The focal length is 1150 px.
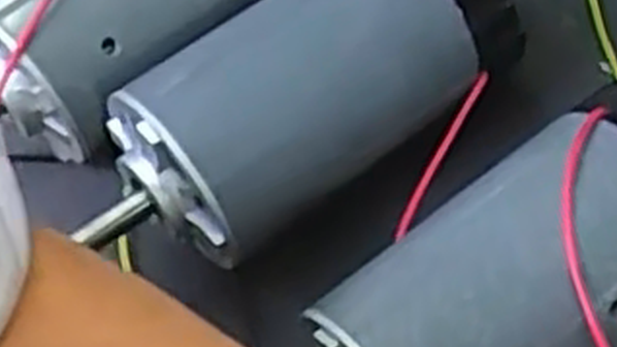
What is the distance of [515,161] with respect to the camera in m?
0.41

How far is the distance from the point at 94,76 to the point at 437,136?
0.463 ft

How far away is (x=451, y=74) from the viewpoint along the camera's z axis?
0.46m

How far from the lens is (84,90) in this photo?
0.47 meters

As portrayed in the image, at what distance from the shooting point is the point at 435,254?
0.39m

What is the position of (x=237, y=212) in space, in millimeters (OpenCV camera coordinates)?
(-27, 15, 436)

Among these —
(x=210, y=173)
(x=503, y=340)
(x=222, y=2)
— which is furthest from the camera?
(x=222, y=2)

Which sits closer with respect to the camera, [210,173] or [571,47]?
[210,173]

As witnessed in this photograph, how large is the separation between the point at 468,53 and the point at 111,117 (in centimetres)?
14.5

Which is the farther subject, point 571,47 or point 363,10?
point 571,47

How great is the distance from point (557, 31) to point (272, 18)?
14.2 cm

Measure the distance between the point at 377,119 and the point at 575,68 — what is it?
104mm

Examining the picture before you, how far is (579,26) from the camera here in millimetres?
519

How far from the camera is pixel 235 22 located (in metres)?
0.46

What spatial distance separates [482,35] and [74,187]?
197 millimetres

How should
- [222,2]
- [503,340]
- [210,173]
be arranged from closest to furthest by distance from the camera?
1. [503,340]
2. [210,173]
3. [222,2]

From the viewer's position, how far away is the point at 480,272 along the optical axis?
1.234ft

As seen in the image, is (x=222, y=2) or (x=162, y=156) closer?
(x=162, y=156)

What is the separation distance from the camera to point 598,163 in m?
0.39

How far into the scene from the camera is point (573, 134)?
0.40m

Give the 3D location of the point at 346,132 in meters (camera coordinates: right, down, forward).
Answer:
(0.015, -0.016, 0.450)

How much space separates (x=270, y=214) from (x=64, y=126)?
0.325 ft

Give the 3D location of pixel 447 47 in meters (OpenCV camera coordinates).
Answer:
(0.055, -0.050, 0.453)
